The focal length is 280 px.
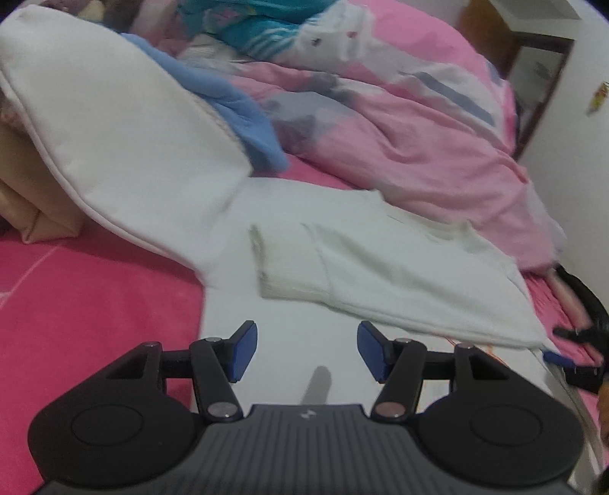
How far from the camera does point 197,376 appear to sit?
0.254ft

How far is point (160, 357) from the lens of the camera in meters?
0.084

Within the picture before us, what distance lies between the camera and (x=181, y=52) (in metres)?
0.501

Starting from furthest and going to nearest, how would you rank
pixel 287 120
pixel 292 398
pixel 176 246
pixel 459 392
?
pixel 287 120 > pixel 176 246 > pixel 292 398 > pixel 459 392

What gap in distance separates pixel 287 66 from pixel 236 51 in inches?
5.46

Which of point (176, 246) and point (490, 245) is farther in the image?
point (490, 245)

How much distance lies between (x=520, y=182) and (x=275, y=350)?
0.642 meters

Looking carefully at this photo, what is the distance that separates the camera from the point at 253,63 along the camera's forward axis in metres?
0.503

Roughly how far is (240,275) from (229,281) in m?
0.012

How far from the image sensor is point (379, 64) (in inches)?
20.35

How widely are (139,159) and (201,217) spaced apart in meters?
0.082

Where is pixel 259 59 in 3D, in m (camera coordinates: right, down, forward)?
(-0.108, -0.463, 0.528)

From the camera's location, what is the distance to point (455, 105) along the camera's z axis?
520 millimetres

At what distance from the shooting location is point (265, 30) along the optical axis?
1.615 feet

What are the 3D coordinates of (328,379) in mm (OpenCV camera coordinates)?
(15, 80, 182)

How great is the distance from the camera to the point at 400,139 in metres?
0.492

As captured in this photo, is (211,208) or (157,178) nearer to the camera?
(157,178)

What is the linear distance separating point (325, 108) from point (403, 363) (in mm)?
501

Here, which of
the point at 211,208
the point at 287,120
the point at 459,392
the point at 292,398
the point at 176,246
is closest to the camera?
the point at 459,392

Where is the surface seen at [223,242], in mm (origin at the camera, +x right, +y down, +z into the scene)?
(-73, -16, 245)

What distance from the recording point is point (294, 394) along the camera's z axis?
16.5 centimetres

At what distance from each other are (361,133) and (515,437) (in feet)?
1.684

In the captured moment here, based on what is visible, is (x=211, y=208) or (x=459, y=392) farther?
(x=211, y=208)
